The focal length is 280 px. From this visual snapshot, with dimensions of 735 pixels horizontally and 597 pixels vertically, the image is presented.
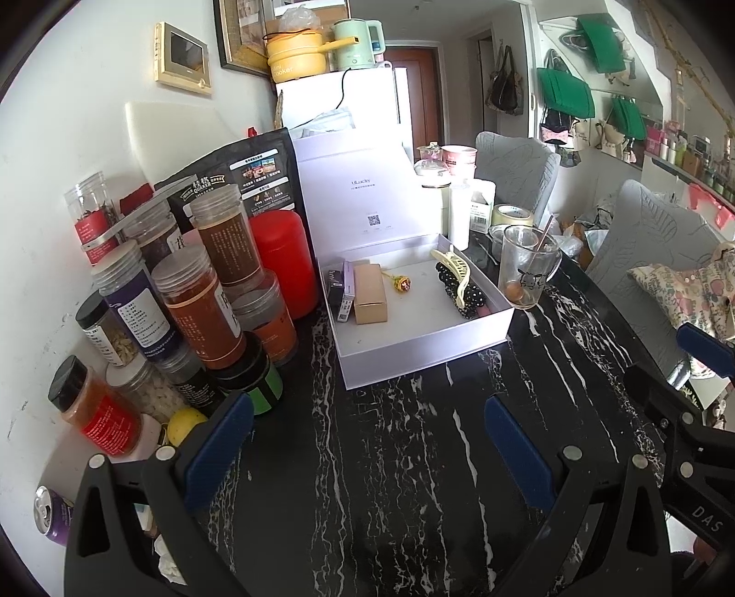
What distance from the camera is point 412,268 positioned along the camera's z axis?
19.62 inches

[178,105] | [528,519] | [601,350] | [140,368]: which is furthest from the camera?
[178,105]

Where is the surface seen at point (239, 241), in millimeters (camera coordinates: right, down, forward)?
(-136, -74, 275)

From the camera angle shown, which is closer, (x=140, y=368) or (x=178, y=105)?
(x=140, y=368)

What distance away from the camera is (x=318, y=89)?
808 mm

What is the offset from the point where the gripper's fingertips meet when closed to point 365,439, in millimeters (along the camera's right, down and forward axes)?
(0, 100, 146)

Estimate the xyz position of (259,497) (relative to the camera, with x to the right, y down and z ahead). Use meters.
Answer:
(-0.110, 0.191, 0.229)

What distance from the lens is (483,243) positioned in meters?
0.556

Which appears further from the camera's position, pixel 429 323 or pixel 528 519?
pixel 429 323

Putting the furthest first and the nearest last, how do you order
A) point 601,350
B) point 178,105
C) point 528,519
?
point 178,105 > point 601,350 > point 528,519

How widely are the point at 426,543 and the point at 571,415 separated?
216 millimetres

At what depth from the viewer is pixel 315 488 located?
9.34 inches

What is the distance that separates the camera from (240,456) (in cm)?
26.6

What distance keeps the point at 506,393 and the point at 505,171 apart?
79.5 centimetres

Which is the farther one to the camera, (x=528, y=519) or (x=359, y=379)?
(x=359, y=379)

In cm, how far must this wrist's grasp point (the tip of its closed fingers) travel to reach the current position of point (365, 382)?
20.3

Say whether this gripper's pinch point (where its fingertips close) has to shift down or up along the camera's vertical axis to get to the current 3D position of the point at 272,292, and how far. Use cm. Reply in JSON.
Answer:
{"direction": "up", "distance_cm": 5.6}

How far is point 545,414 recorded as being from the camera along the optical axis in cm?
26.2

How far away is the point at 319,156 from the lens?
50.0 centimetres

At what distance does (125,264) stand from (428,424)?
33.6 centimetres

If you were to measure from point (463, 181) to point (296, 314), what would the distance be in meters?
0.476

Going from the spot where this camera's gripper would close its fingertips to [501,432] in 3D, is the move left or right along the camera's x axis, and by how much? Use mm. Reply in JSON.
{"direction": "right", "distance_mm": 52}

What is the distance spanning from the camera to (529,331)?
35.8 centimetres

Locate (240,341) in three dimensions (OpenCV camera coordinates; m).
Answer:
(-0.131, 0.032, 0.273)

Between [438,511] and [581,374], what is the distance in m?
0.255

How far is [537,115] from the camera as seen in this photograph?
133.5 cm

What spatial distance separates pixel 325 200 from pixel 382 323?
250mm
